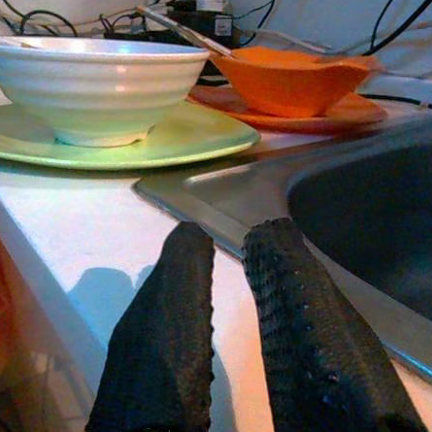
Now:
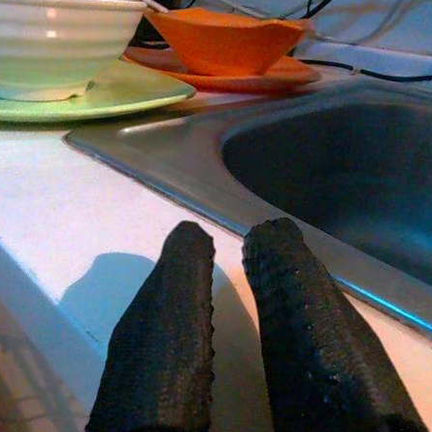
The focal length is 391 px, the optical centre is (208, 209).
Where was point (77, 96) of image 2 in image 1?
[139, 140]
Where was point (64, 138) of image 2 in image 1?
[133, 187]
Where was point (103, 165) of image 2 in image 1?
[167, 215]
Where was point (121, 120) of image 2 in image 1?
[188, 168]
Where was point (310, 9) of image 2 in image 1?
[374, 44]
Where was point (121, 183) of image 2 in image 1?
hidden
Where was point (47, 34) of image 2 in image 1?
[119, 86]
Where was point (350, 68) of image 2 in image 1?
[417, 103]
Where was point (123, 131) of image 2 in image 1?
[189, 180]
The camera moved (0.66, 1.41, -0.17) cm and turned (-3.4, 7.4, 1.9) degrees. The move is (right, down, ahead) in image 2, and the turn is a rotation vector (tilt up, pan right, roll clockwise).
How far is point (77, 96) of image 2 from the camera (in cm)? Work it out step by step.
Match in image 1: (139, 140)
Lens distortion: small
With the camera's turn undone = (139, 140) rotated by (3.4, -7.4, -1.9) degrees = (81, 116)
Disparity in y = 116 - 96 = 20 px
Pixels from centre = 116 - 209 = -93 px
Depth = (focal length * move down - pixels from centre * move ahead) / disparity = (391 * 1.41 - (-93) * (-0.17)) / 20 = (551.31 - 15.81) / 20 = 535.5 / 20 = 26.8 cm
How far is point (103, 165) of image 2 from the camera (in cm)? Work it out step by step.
Match in image 1: (167, 215)
Lens distortion: small
With the camera's turn undone = (167, 215) rotated by (3.4, -7.4, -1.9) degrees = (115, 194)
Disparity in y = 194 - 165 = 29 px
Pixels from centre = 194 - 209 = -15 px
Depth = (focal length * move down - pixels from centre * move ahead) / disparity = (391 * 1.41 - (-15) * (-0.17)) / 29 = (551.31 - 2.55) / 29 = 548.76 / 29 = 18.9 cm
